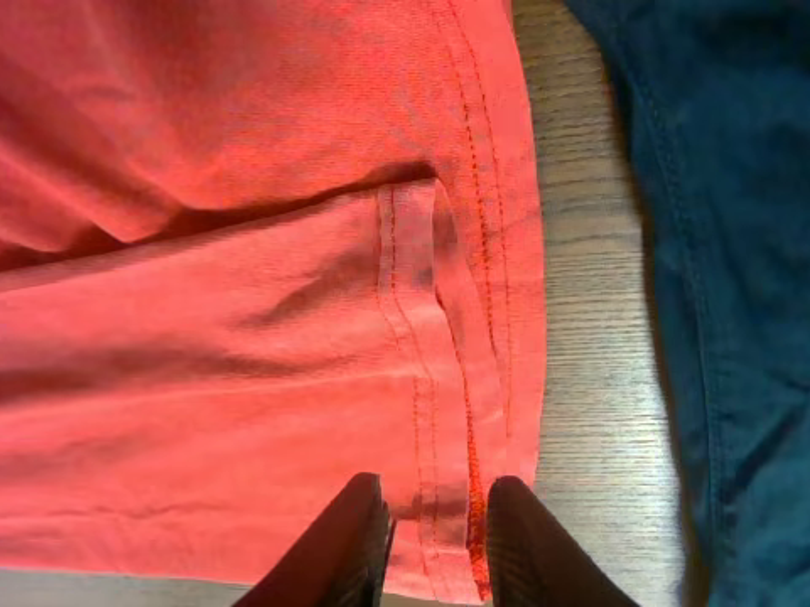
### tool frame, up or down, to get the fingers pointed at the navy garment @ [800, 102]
Up

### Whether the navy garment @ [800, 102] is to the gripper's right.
Yes

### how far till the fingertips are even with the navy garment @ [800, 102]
Approximately 0.073 m

